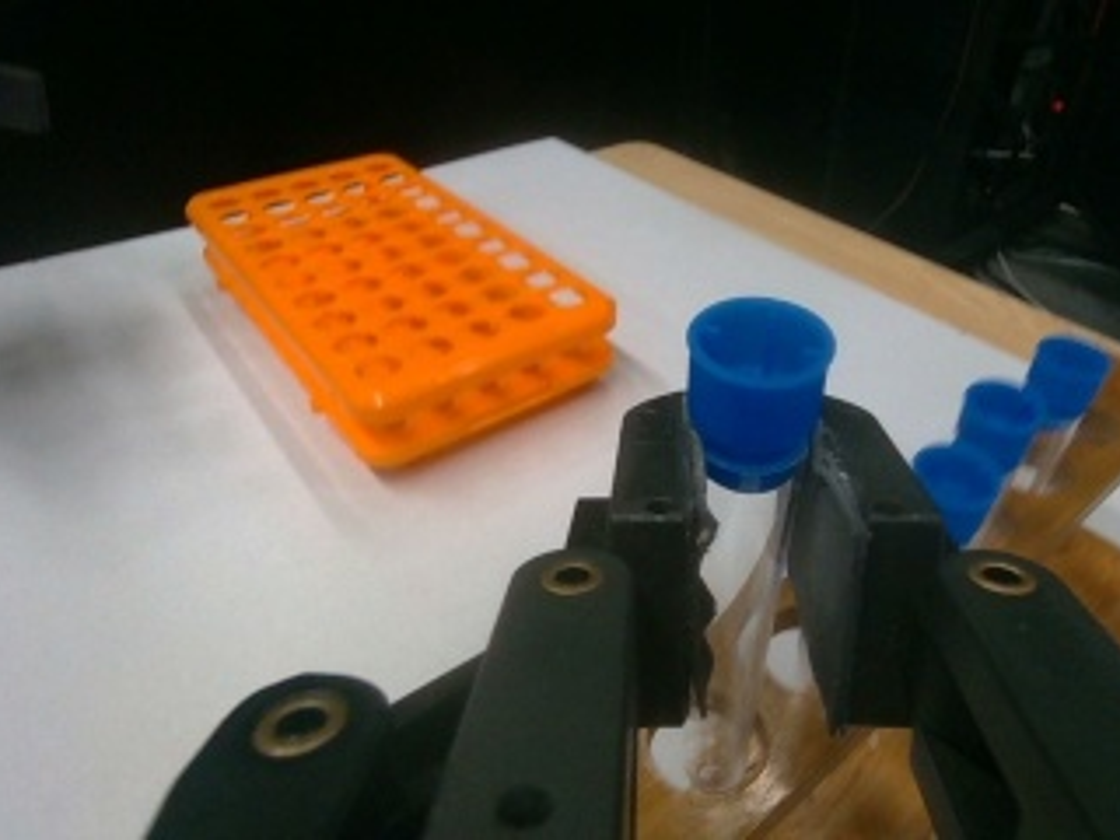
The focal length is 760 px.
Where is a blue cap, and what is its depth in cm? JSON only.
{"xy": [1069, 369], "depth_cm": 17.2}
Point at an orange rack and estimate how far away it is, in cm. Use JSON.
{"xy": [435, 327], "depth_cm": 32.4}
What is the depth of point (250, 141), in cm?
95.7
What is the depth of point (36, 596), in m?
0.265
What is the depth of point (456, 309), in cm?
34.2
